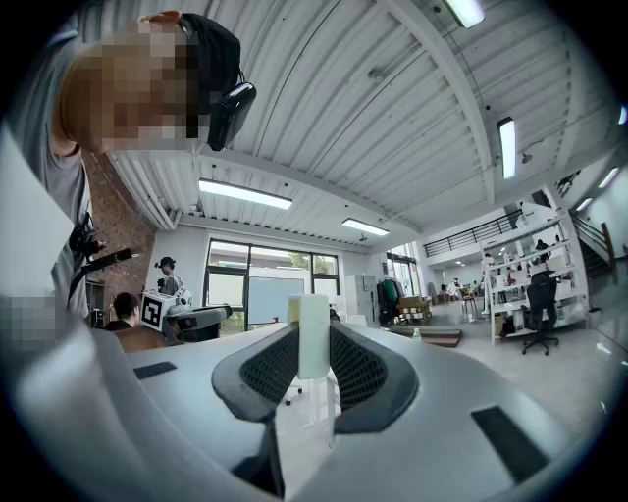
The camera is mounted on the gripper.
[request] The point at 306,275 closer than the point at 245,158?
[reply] No
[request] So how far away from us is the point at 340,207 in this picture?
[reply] Depth: 2.68 metres.
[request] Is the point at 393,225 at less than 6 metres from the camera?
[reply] Yes
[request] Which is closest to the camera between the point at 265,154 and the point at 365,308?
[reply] The nearer one is the point at 265,154.
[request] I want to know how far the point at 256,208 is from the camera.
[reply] I'd say 2.59 metres.
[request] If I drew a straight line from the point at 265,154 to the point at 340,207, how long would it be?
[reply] Approximately 1.59 metres.
